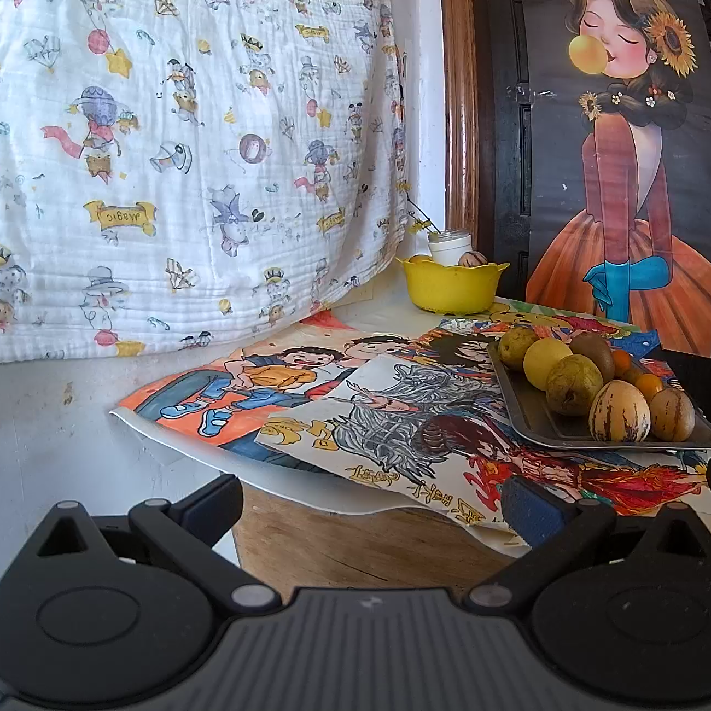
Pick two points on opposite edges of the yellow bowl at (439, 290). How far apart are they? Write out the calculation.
Actual span ≈ 16.5 cm
Opposite edges: (407, 285), (496, 289)
Apparent span = √((496 - 407)² + (289 - 285)²) = 89 px
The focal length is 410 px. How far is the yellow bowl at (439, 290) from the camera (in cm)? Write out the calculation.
Depth = focal length × actual span / apparent span = 410 × 16.5 / 89 = 76.0 cm
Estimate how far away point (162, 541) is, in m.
0.07
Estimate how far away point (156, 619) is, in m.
0.05
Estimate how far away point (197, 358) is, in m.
0.41
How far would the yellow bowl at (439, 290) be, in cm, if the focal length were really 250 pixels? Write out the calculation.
Depth = focal length × actual span / apparent span = 250 × 16.5 / 89 = 46.3 cm
